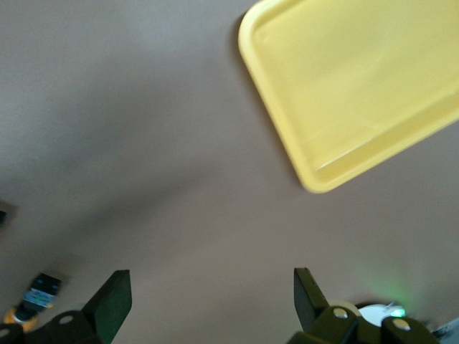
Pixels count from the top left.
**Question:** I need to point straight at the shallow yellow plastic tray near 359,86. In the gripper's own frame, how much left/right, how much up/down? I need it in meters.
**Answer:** right by 0.19 m, up by 0.15 m

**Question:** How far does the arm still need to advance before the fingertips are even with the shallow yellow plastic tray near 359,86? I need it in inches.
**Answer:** 9 in

